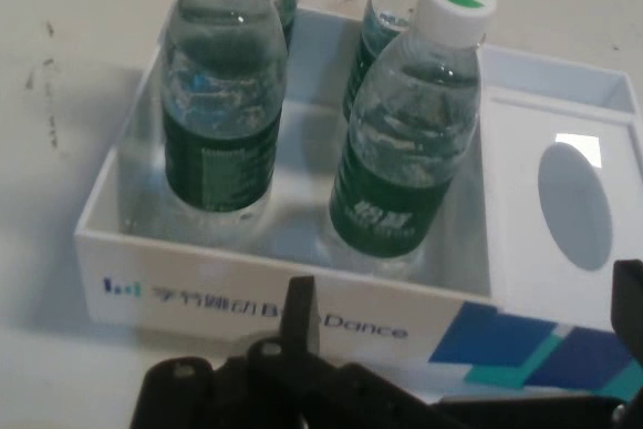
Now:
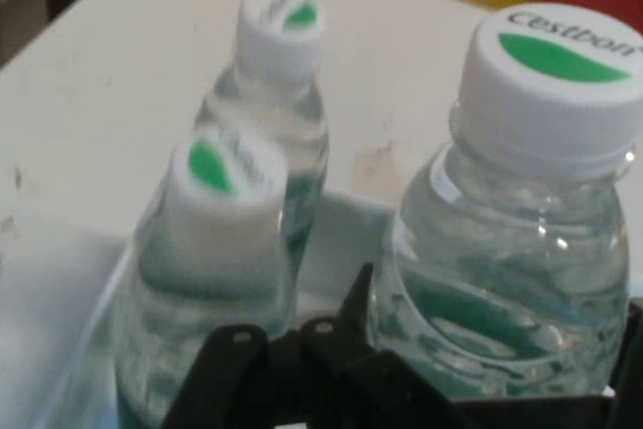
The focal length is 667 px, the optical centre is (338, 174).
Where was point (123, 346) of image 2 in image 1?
[168, 81]
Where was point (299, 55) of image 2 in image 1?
out of view
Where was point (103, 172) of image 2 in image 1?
[117, 22]
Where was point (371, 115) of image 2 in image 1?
out of view
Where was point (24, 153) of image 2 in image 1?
[51, 9]
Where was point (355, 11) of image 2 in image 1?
out of view
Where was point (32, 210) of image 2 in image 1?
[66, 50]
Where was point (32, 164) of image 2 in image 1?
[59, 17]
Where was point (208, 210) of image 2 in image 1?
out of view
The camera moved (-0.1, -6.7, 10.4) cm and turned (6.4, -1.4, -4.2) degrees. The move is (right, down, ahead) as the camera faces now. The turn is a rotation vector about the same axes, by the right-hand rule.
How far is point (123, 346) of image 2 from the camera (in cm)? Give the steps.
Same point in image 1: (168, 81)
Lens distortion: small
With the camera's turn undone = (168, 81) rotated by (-6.4, 1.4, 4.2) degrees = (191, 145)
Parallax in y = 145 - 346 = -201 px
Pixels from centre = 145 - 174 = -29 px
Depth = (focal length * move down - pixels from centre * move ahead) / parallax = (667 * (-6.7) - (-29) * 10.4) / (-201) = (-4468.9 - (-301.6)) / (-201) = -4167.3 / (-201) = 20.7 cm
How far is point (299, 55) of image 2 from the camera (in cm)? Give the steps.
Same point in image 1: out of view, so can't triangulate
Depth by eye: about 23.7 cm
